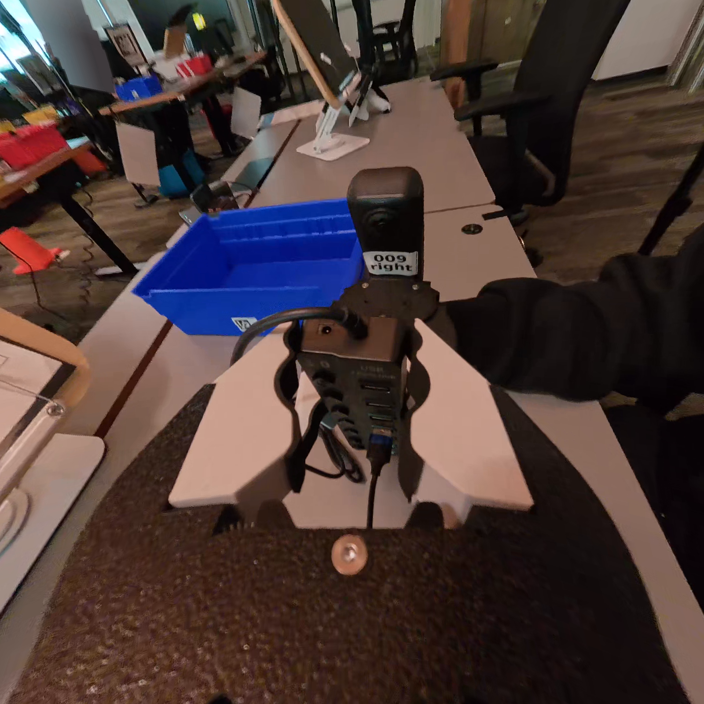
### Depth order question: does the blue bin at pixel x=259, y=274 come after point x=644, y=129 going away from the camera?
No.

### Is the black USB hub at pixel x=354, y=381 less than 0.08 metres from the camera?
No.

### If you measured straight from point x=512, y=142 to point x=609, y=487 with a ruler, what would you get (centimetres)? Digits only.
97.7

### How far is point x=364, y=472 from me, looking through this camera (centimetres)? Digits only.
29.7

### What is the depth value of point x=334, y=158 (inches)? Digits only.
34.4

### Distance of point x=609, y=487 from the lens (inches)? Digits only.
9.9

